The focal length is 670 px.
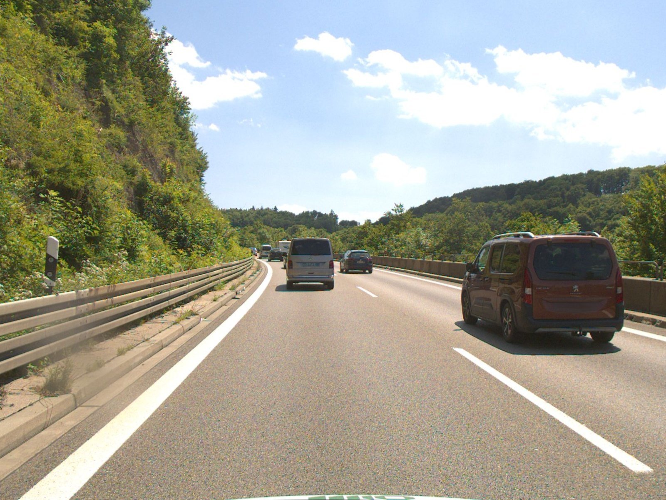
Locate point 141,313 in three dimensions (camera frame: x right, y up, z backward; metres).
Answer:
(-3.38, -1.07, -11.83)

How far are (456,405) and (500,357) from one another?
11.1 ft

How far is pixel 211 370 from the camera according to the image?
8736 millimetres

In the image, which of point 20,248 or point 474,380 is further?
point 20,248

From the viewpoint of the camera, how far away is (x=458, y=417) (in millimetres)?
6212

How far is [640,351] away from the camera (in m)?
10.4

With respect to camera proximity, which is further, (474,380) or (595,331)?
(595,331)

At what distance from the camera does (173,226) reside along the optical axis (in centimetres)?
3499

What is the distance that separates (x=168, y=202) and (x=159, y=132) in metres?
10.2

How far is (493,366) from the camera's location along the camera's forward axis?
907 cm

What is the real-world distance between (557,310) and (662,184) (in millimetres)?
19263

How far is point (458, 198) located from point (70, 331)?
65.7m

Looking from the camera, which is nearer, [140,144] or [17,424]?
[17,424]

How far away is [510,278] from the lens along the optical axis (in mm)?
11629

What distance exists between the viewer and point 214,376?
8134 mm

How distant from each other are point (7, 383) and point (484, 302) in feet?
29.7

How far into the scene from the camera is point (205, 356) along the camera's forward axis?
32.1ft

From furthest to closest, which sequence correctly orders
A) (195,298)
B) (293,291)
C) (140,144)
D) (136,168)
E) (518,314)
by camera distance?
(140,144) > (136,168) > (293,291) > (195,298) > (518,314)

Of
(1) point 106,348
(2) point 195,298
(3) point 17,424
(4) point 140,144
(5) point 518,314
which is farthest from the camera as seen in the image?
(4) point 140,144

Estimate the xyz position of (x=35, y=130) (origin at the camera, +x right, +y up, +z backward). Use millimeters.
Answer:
(-7208, 2763, -16180)

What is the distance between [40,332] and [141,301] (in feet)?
14.8

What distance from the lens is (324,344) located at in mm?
11140

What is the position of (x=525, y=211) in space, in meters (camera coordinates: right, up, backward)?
(12.52, 2.35, -43.82)
